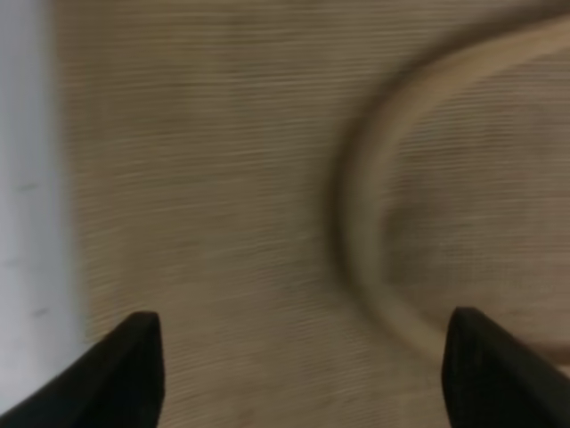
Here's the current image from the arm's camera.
Q1. The spot at (133, 380) is how far from the camera in m? Just the number.
A1. 0.103

Q2. The spot at (86, 396) is how far from the camera in m? Just the number.
A2. 0.086

Q3. The spot at (455, 368) is how far from the camera in m? Just the number.
A3. 0.117

Q4. The spot at (483, 372) is how far from the camera in m? Just the number.
A4. 0.103

